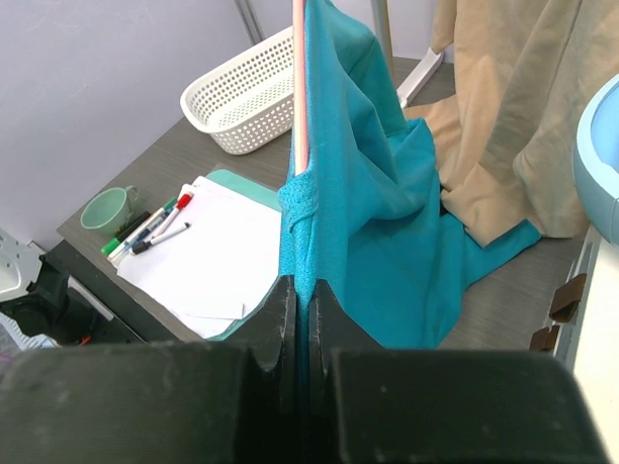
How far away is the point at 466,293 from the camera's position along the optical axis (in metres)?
0.478

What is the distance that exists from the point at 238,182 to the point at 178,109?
0.357 m

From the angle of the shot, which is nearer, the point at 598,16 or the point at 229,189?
the point at 598,16

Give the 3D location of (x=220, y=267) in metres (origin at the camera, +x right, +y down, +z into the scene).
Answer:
(-0.136, 0.055, 0.613)

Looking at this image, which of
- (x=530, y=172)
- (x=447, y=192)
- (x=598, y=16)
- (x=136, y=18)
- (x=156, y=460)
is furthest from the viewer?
(x=136, y=18)

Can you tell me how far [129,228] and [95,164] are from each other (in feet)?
0.778

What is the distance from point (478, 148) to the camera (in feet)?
1.657

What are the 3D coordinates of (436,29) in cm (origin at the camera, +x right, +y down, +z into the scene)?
(20.9, -33.3, 64.8)

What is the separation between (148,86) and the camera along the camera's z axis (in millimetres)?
882

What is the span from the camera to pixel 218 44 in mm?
982

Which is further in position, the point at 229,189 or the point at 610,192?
the point at 229,189

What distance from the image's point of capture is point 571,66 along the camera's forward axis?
0.290 metres

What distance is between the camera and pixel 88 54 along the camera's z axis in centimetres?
77.1

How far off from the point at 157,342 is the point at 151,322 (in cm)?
3.8

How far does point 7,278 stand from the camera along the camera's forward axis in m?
0.468

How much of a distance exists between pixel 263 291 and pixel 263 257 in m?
0.061

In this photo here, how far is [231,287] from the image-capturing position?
582mm

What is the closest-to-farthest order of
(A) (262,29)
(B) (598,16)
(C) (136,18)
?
(B) (598,16) → (C) (136,18) → (A) (262,29)

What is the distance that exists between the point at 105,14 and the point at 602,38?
839 mm

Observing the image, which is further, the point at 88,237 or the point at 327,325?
the point at 88,237

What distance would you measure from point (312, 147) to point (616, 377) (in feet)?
0.551

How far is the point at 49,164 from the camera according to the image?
78.2cm

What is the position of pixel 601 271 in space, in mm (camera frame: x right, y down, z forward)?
(151, 20, 202)
